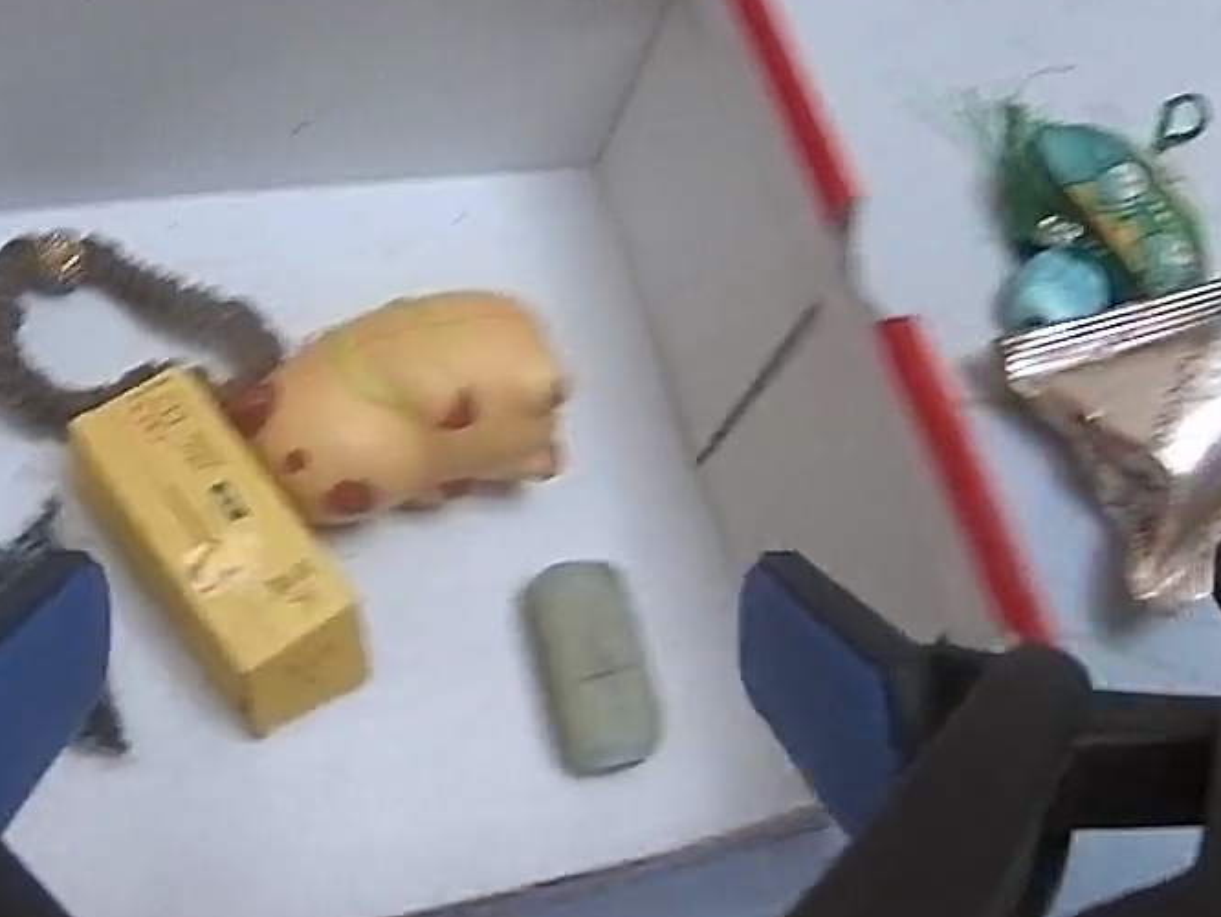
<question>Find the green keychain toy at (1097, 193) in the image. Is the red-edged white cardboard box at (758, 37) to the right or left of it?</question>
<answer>left</answer>
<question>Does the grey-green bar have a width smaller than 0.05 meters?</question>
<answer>yes</answer>
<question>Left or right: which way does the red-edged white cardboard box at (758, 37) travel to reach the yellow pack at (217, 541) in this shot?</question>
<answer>left</answer>
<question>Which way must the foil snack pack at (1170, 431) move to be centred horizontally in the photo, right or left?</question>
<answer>left</answer>
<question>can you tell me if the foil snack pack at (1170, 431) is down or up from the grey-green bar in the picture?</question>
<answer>up</answer>
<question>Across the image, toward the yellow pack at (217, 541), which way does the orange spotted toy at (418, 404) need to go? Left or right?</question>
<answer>left</answer>
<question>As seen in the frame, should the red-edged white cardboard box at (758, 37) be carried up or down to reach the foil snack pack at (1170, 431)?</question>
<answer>down</answer>
